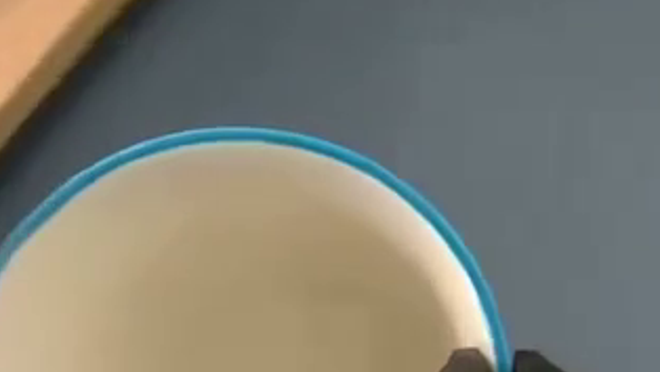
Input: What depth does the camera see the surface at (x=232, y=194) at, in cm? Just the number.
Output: 12.4
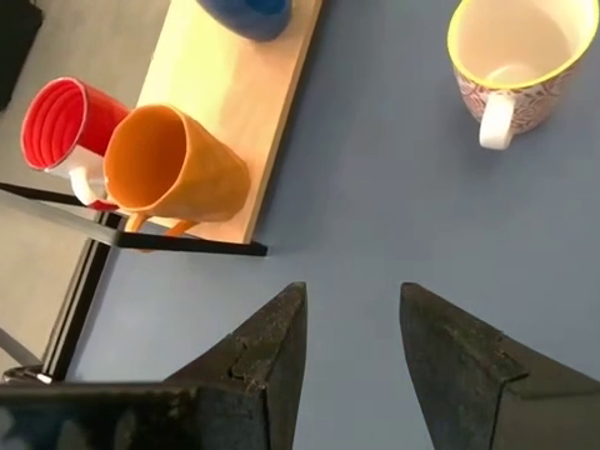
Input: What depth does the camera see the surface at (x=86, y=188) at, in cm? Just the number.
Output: 35.5
